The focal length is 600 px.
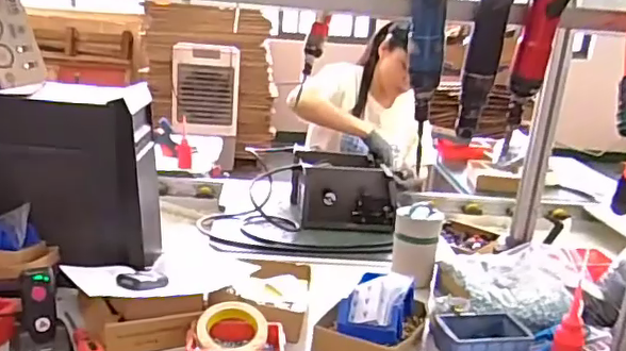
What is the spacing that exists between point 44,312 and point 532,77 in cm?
76.1

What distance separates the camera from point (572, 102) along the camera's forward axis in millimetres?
2609

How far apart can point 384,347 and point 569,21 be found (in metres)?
0.753

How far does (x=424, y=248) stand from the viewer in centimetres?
130.0

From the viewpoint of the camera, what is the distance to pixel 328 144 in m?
2.031

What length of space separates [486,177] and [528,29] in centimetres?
161.1

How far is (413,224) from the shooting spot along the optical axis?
1.276 meters

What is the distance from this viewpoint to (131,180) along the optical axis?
1.091 m

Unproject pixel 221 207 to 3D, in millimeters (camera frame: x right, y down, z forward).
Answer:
(-264, 99, 1738)

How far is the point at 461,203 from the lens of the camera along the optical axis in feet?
7.008

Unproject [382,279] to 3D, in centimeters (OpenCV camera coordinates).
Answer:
(12.1, 18.3, 104.4)

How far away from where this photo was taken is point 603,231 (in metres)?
2.018

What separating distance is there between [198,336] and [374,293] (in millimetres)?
308

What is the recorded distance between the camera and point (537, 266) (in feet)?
3.913

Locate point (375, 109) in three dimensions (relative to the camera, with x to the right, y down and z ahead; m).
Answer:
(0.217, -0.225, 2.163)

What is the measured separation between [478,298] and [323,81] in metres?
1.096

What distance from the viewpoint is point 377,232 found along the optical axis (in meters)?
1.660
